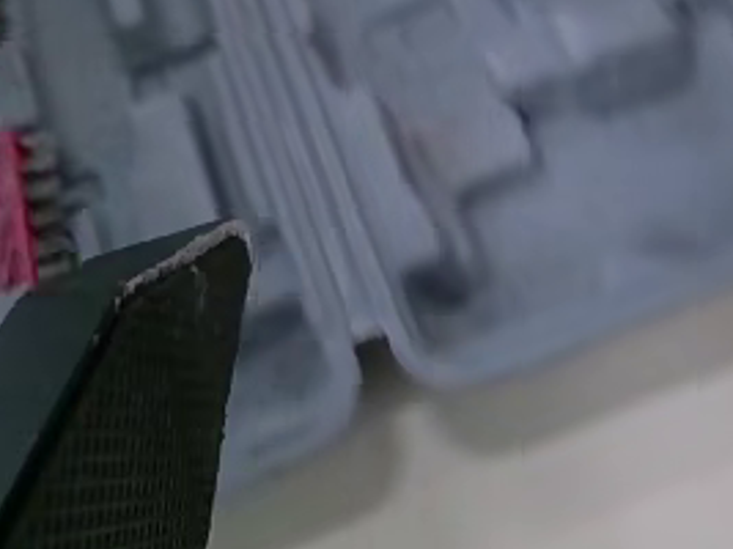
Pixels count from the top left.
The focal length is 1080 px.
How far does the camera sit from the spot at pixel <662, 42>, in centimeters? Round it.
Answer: 26 cm
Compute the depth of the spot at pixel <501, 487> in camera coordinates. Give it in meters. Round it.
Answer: 0.25 m
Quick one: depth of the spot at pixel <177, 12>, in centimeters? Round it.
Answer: 30 cm
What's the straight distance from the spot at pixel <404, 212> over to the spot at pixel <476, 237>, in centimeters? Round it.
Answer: 2 cm
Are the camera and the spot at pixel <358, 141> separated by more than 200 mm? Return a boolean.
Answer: true
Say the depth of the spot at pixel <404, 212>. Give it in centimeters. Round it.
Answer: 26 cm
